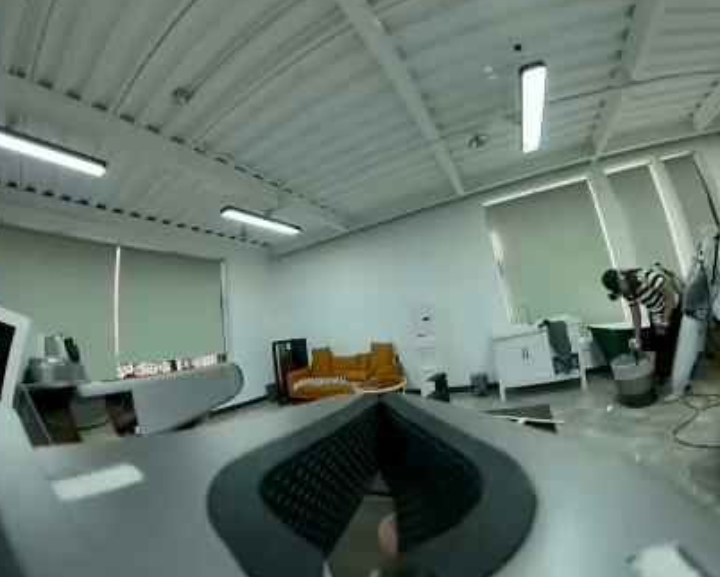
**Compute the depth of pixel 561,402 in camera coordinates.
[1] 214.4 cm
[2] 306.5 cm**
[1]

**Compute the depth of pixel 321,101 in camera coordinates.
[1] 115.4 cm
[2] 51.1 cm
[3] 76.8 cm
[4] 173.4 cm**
[4]

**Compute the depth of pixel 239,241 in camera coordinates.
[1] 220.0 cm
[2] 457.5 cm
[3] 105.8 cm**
[2]

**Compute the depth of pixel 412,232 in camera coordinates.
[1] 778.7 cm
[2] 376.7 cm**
[2]

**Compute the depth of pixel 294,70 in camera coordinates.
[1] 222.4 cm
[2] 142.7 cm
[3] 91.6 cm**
[2]

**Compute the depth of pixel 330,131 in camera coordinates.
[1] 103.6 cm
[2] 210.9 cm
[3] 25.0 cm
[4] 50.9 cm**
[2]

